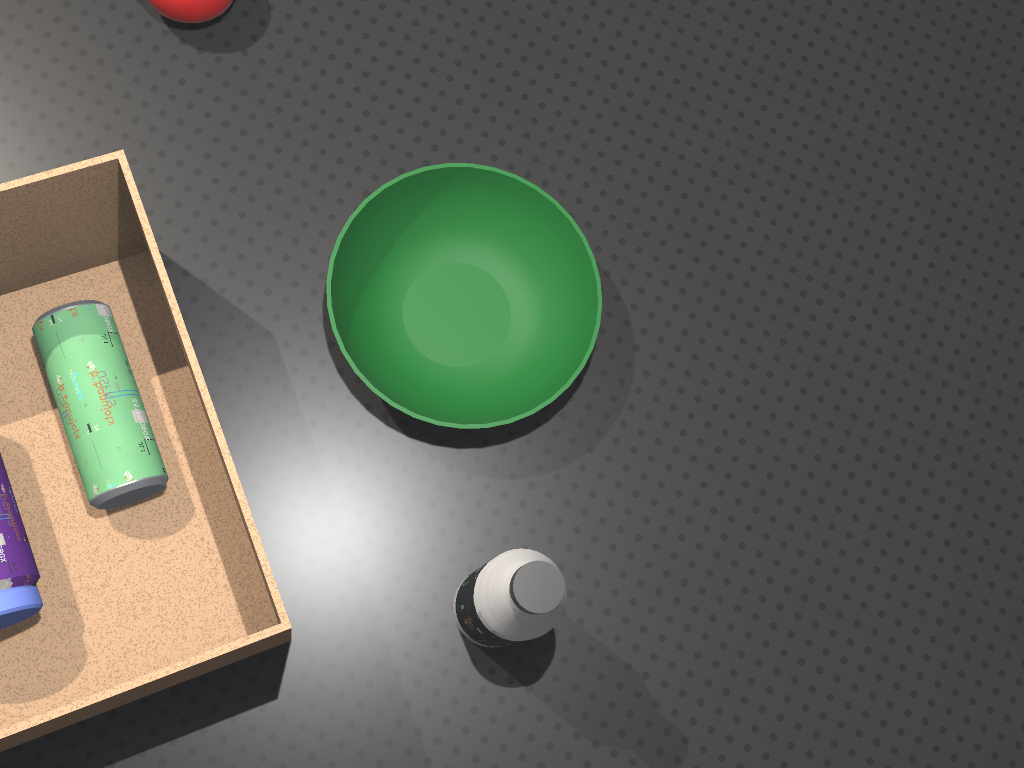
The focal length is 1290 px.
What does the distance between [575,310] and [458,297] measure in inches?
3.48

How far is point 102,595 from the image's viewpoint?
0.863 m

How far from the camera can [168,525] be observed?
2.891 feet

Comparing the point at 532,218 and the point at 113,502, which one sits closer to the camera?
the point at 113,502

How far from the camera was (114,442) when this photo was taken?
836mm

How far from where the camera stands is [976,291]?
1.030 meters

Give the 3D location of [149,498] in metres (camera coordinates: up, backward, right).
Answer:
(-0.079, -0.883, -0.249)

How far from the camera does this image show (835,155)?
3.405 feet

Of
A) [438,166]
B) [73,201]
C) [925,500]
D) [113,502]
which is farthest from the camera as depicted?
[925,500]

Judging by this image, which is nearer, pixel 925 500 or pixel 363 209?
pixel 363 209

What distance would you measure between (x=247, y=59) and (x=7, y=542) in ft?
1.320

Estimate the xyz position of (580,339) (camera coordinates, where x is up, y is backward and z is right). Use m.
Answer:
(0.032, -0.919, 0.049)

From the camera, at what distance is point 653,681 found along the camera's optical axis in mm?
914

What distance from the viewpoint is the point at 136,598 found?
34.12 inches

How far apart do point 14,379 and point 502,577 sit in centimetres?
37.8

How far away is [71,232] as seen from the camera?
0.841 meters

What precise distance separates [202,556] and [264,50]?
38.5cm
